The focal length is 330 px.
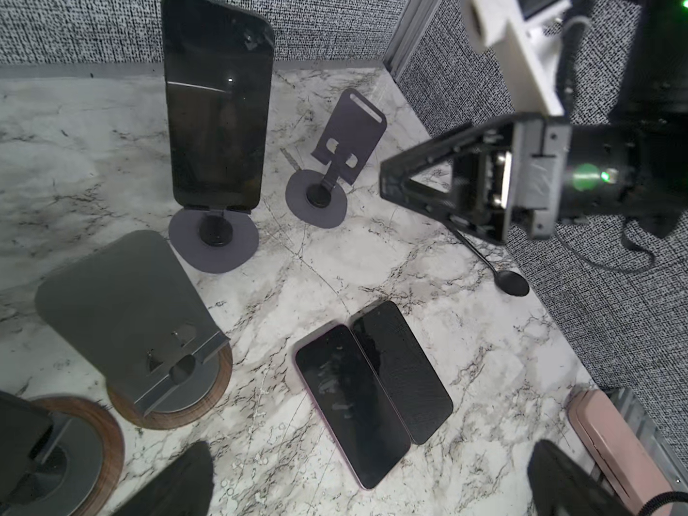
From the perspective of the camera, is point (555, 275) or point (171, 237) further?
point (555, 275)

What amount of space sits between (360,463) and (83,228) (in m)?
0.331

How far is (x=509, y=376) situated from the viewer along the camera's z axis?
43.0 centimetres

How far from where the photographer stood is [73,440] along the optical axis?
0.246m

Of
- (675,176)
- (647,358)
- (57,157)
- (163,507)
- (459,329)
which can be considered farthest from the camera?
(647,358)

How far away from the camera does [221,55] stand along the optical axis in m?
0.247

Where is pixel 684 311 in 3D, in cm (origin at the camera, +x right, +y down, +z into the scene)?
(50.0, 7.3, 43.1)

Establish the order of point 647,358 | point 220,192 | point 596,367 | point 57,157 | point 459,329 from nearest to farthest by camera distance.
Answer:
1. point 220,192
2. point 57,157
3. point 459,329
4. point 647,358
5. point 596,367

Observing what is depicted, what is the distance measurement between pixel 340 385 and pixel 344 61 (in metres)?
0.527

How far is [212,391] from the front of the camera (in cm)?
28.9

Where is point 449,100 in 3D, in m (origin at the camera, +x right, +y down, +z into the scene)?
(0.206, -0.282, 0.624)

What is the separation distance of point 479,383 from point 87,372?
41.2 cm

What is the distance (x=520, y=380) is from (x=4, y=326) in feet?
1.794

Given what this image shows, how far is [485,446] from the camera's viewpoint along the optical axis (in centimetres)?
37.0

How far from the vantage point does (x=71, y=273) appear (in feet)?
0.588

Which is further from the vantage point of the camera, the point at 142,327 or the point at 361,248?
the point at 361,248

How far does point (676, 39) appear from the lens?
16.3 centimetres

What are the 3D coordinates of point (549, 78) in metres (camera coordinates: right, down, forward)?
(0.121, -0.098, 0.186)

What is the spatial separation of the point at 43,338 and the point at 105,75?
289mm

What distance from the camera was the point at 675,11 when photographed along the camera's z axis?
0.529 feet

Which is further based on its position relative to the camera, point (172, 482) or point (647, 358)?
point (647, 358)

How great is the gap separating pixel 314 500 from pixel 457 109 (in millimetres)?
622

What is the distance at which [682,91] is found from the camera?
0.166 m
